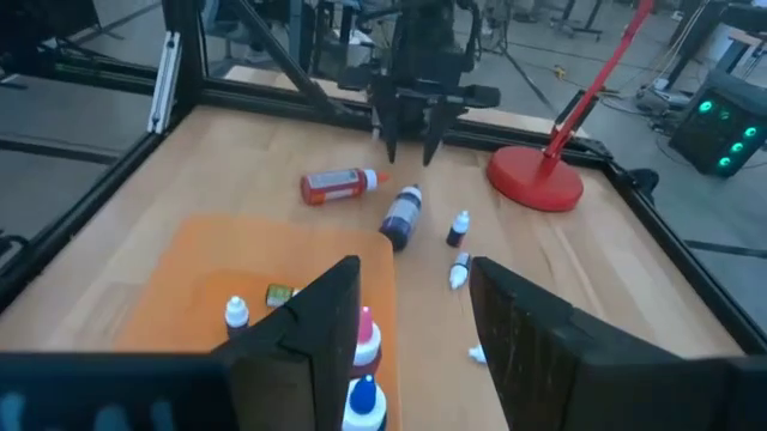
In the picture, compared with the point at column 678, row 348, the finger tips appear higher.
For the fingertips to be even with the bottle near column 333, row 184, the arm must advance 0.364 m.
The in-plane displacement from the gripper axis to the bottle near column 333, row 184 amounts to 0.073 m to the left and 0.078 m down.
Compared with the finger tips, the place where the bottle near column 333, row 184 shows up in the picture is higher.
